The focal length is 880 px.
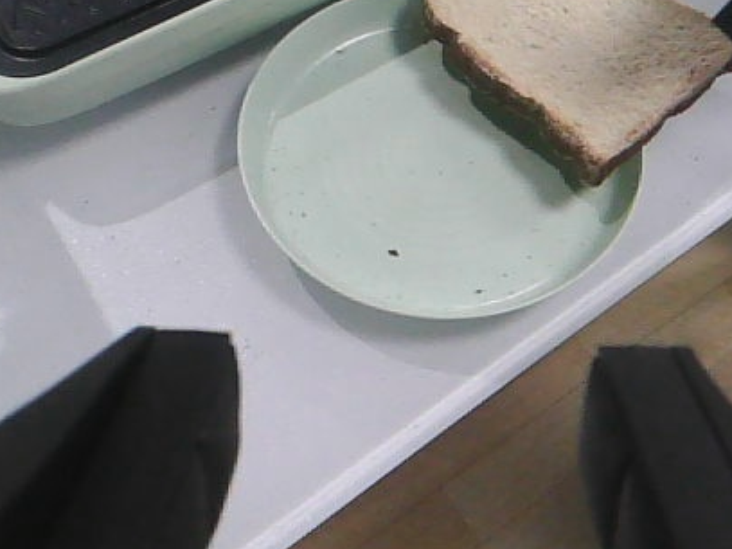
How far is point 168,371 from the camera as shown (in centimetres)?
10.7

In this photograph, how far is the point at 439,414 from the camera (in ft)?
1.187

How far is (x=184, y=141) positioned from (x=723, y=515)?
36.9 cm

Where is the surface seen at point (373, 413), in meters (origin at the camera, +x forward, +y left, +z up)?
(0.362, -0.003, -0.055)

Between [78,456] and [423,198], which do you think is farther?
[423,198]

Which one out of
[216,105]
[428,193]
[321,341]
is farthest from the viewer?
[216,105]

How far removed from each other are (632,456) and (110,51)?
12.76 inches

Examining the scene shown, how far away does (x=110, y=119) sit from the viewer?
425 millimetres

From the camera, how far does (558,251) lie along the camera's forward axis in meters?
0.385

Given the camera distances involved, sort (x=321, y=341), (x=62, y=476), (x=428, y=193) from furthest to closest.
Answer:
(x=428, y=193), (x=321, y=341), (x=62, y=476)

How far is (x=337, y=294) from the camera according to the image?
38.5cm

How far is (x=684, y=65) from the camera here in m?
0.388

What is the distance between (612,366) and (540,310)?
0.277m

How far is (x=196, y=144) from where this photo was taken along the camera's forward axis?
0.419 metres

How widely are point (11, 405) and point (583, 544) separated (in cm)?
89.5

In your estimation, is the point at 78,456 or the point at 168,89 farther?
the point at 168,89

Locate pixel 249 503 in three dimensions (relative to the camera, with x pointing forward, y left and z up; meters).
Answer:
(0.349, 0.044, -0.086)

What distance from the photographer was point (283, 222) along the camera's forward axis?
0.393 meters

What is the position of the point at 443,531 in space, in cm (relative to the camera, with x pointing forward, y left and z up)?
(112.2, -9.7, -31.6)

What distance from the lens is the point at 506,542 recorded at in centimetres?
111.4

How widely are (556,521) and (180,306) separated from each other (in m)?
0.856

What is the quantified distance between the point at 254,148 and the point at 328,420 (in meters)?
0.128

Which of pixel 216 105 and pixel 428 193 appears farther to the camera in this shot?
pixel 216 105
